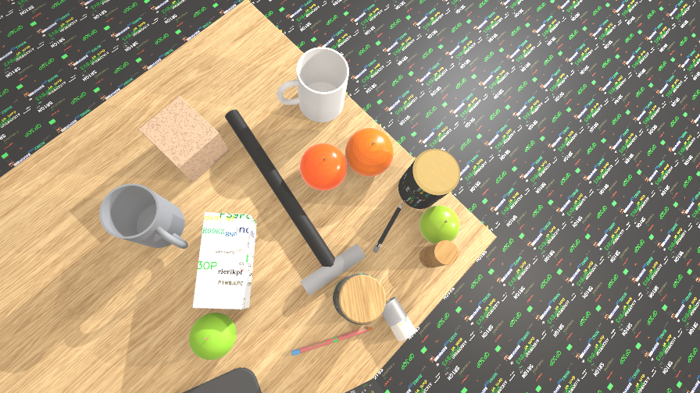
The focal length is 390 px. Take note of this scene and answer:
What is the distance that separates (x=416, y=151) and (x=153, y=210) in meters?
1.124

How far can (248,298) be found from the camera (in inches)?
23.77

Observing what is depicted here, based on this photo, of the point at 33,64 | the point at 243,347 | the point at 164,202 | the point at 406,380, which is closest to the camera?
the point at 164,202

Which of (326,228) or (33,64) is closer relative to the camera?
(326,228)

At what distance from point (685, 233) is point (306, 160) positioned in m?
1.761

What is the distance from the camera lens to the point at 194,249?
63.4 cm

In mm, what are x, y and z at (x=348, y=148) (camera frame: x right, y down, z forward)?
(-3, -79, 644)

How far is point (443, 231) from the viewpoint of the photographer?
2.038ft

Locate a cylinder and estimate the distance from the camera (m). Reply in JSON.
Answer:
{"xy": [439, 254], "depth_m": 0.585}

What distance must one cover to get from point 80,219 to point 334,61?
0.487 m

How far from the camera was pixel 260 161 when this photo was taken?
654mm

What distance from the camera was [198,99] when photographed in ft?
2.282

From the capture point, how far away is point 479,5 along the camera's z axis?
1.771 meters

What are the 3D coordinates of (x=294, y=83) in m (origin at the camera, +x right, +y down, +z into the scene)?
(-0.089, -0.180, 0.621)

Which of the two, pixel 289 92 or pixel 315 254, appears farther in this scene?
pixel 289 92

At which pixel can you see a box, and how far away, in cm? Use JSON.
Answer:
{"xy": [225, 261], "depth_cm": 56.0}

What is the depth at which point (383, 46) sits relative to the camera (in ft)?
5.488

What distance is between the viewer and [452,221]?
626 millimetres

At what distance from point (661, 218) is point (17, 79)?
2609 millimetres

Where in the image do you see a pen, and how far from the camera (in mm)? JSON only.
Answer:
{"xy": [331, 341], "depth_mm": 614}

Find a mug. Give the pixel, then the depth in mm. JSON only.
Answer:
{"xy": [138, 214], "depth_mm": 629}
